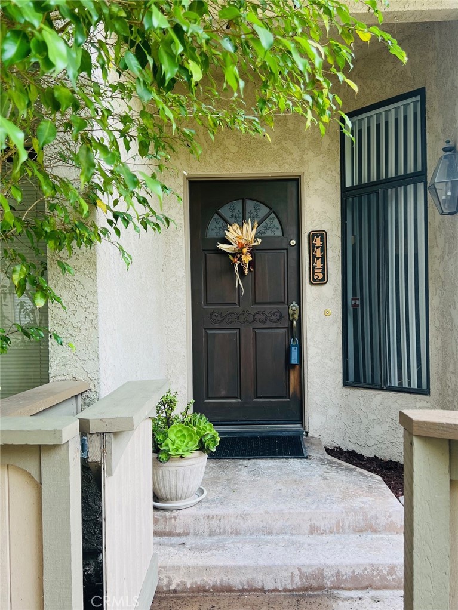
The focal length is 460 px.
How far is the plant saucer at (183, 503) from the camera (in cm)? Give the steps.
Opposite edges: (152, 505), (206, 494)
True span ≈ 27.8 cm
Span in pixels = √((206 − 152)² + (505 − 494)²) = 55 px
Depth = focal length × true span ÷ span in pixels = 460 × 27.8 ÷ 55 = 232.5 cm
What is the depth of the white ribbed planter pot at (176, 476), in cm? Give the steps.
Opposite edges: (152, 475), (204, 475)
True span ≈ 25.7 cm
Span in pixels = 204 − 152 = 52 px
Depth = focal length × true span ÷ span in pixels = 460 × 25.7 ÷ 52 = 227.3 cm
